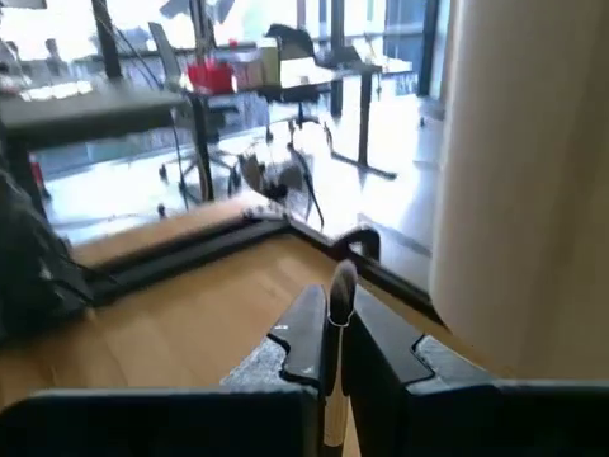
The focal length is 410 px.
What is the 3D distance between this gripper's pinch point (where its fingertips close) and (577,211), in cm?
9.8

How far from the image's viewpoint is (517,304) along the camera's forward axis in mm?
173

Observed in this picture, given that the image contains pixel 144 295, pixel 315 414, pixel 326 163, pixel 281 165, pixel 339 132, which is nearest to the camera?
pixel 315 414

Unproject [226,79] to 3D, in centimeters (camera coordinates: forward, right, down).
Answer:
(232.4, -44.0, -84.1)

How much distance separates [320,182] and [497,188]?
2.808 m

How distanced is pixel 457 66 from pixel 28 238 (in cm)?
44.8

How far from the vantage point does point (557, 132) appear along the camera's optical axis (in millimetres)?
144

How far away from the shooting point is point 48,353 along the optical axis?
438mm

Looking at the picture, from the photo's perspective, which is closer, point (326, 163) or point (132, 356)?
point (132, 356)

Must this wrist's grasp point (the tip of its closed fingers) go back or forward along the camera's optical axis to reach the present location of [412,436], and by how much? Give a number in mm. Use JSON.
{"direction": "back", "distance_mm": 53}

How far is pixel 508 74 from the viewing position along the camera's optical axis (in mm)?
155

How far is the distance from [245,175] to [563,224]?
2.008 meters

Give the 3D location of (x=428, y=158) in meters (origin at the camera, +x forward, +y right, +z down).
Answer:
(3.364, 1.000, -0.570)

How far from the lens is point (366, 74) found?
270.2 cm

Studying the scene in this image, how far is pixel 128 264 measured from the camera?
1.855 ft

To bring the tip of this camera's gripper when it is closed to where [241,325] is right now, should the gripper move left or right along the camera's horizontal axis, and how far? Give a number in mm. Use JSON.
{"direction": "left", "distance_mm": 81}

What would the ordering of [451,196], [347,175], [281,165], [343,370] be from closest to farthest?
[343,370] → [451,196] → [281,165] → [347,175]

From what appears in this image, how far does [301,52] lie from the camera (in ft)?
8.674

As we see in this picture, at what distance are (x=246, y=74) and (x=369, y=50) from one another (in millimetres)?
1130

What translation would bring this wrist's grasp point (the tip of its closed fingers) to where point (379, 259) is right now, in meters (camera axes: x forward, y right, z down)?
(0.490, 0.100, 0.026)

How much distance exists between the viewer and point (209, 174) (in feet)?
8.069

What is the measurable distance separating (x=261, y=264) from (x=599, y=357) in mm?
460

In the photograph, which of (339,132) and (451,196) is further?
(339,132)

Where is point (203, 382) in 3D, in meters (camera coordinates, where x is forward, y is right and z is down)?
(0.404, -0.099, 0.151)

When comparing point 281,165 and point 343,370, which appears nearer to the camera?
point 343,370

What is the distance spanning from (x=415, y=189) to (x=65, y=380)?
8.653ft

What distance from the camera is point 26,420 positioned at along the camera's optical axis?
0.035 metres
